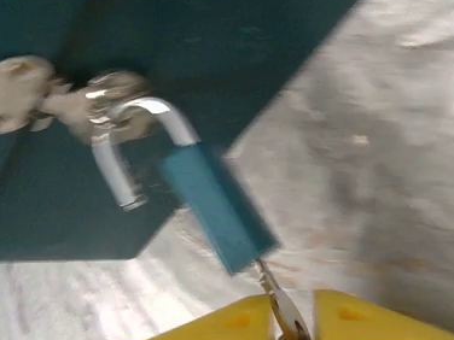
Query: If the key at (278, 306) were pushed directly away from the pale metal clasp at (11, 93), would it move to the left or right in the image? Answer in JSON.
Result: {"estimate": "right"}
Query: Which side of the padlock at (214, 204) needs a block so the pale metal clasp at (11, 93) can't slide sideways into it, right or left, from the camera's view? Answer in JSON.
Result: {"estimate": "left"}
Query: Treated as a south-up map, would the pale metal clasp at (11, 93) lie to the north of the padlock at (214, 204)? Answer in JSON.
Result: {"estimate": "no"}
